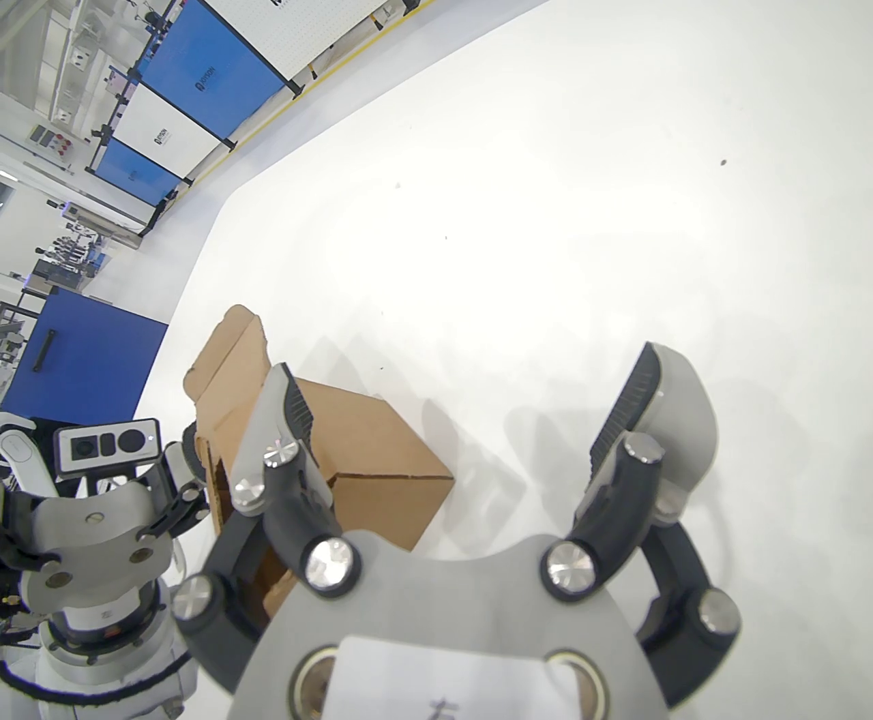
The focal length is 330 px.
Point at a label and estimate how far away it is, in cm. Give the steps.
Location: (436, 689)
Opposite edges: (329, 678), (579, 678)
Size in pixels = 579 − 329 = 250 px
Actual size ≈ 3.5 cm
Depth = focal length × actual size / size in pixels = 330 × 3.5 / 250 = 4.6 cm
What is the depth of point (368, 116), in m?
0.419
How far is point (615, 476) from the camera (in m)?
0.076
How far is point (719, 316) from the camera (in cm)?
14.4
